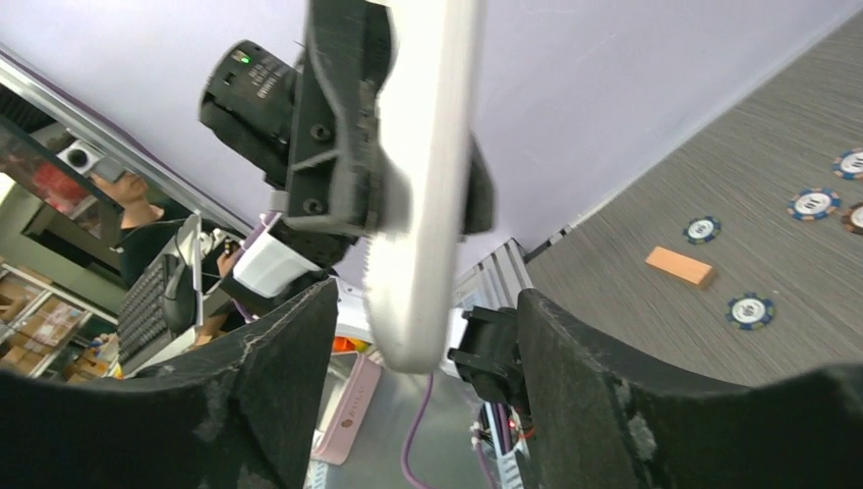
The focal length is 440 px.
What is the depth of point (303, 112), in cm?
17.4
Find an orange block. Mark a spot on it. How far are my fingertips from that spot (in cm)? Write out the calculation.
Where the fingertips would meet: pixel (424, 296), depth ≈ 14.9 cm
Orange block: pixel (675, 264), depth ≈ 49.8 cm
Ahead = object depth − fingertip depth = 49.8 − 14.9 = 34.9 cm
Right of the fingertips ≈ 27.8 cm
Down from the fingertips ≈ 0.4 cm
Total distance = √(ahead² + right² + down²) = √(34.9² + 27.8² + 0.4²) = 44.6 cm
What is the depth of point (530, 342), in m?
0.119
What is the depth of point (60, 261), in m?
3.910
